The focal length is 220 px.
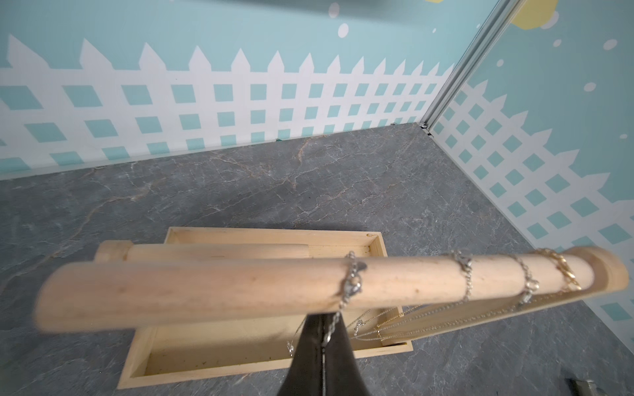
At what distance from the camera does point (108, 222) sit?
0.301 m

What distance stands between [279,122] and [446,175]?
42.6 cm

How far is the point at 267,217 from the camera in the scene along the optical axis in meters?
0.366

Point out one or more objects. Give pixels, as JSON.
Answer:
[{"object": "necklace", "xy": [352, 282]}, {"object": "stand", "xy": [212, 364]}]

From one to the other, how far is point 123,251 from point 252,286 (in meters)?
0.144

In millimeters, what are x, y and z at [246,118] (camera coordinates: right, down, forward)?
(-146, -137, 440)

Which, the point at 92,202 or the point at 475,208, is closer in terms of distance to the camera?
the point at 92,202

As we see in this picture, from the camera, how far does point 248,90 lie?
39.9cm

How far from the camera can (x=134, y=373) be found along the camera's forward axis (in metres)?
0.205

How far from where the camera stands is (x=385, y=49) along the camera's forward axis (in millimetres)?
463

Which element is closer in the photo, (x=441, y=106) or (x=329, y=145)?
(x=329, y=145)

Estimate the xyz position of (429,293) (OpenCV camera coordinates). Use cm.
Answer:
(4.2, 3.7, 8.6)

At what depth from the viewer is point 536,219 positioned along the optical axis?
20.99 inches

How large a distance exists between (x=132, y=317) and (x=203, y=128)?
413mm

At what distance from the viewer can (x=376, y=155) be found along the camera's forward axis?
53.5 centimetres

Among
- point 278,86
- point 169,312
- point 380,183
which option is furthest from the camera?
point 380,183

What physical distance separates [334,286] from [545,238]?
27.56 inches

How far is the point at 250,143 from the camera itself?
48.7 centimetres
